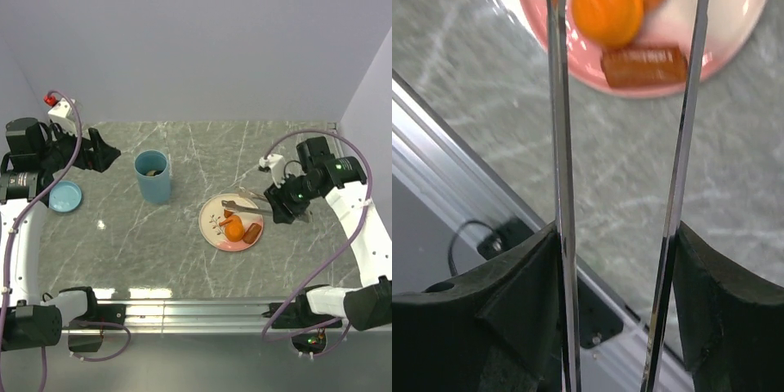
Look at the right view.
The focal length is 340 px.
the brown sausage at (644, 66) long side (millimetres)	74
estimated width of the brown sausage at (644, 66) (millimetres)	35
camera-to-brown sausage at (644, 66) distance (millimetres)	288
